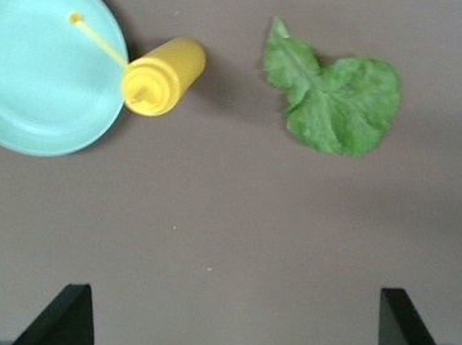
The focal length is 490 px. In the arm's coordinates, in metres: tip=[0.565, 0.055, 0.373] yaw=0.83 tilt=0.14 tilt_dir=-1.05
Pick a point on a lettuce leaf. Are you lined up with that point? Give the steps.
Lettuce leaf: at (343, 102)
Spot straight below the gripper: (274, 89)
Gap right in the picture ≈ 0.074 m
Gap up in the picture ≈ -0.012 m
Picture right, in the arm's axes = (cos(yaw), sin(yaw)) = (cos(0.83), sin(0.83)) = (0.675, 0.738)
Picture up, in the arm's axes = (-sin(yaw), cos(yaw)) = (-0.738, 0.675)
Move = gap right × picture right + gap up × picture up = 0.074 × (0.675, 0.738) + (-0.012) × (-0.738, 0.675) = (0.059, 0.047) m
New position = tip + move = (0.565, 0.055) + (0.059, 0.047) = (0.624, 0.102) m
Length of the move = √(0.059² + 0.047²) = 0.075 m
Lined up (within 0.02 m)? 0.075 ≥ 0.02, so no
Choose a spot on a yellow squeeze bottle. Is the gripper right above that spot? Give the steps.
Yellow squeeze bottle: at (158, 77)
Spot straight below the gripper: (274, 89)
Gap right in the picture ≈ -0.083 m
Gap up in the picture ≈ 0.039 m
Picture right, in the arm's axes = (cos(yaw), sin(yaw)) = (cos(0.83), sin(0.83)) = (0.675, 0.738)
Picture up, in the arm's axes = (-sin(yaw), cos(yaw)) = (-0.738, 0.675)
Move = gap right × picture right + gap up × picture up = -0.083 × (0.675, 0.738) + 0.039 × (-0.738, 0.675) = (-0.085, -0.035) m
New position = tip + move = (0.565, 0.055) + (-0.085, -0.035) = (0.480, 0.020) m
Length of the move = √((-0.085)² + (-0.035)²) = 0.092 m
Lined up (within 0.02 m)? 0.092 ≥ 0.02, so no
